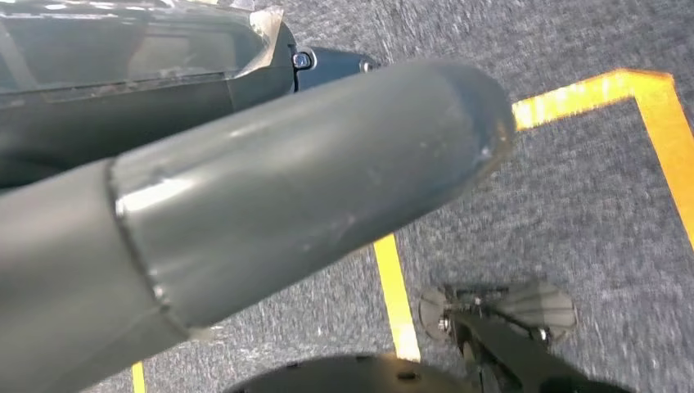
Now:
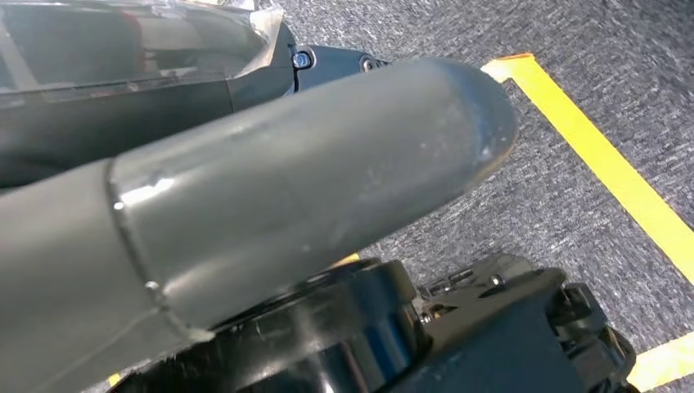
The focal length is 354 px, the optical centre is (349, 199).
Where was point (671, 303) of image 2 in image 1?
out of view
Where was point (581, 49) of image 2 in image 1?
out of view
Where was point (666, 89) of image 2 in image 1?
out of view
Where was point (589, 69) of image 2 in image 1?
out of view
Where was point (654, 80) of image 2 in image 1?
out of view
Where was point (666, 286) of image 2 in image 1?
out of view
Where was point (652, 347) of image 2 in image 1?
out of view
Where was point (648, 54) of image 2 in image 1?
out of view
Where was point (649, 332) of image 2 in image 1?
out of view
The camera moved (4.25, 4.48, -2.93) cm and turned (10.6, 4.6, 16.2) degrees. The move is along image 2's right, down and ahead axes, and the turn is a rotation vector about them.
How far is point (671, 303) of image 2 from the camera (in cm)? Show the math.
Same point in image 1: out of view, so can't triangulate
Depth ~ 41.9 cm
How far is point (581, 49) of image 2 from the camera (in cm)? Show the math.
Same point in image 1: out of view, so can't triangulate
Depth ~ 49.3 cm
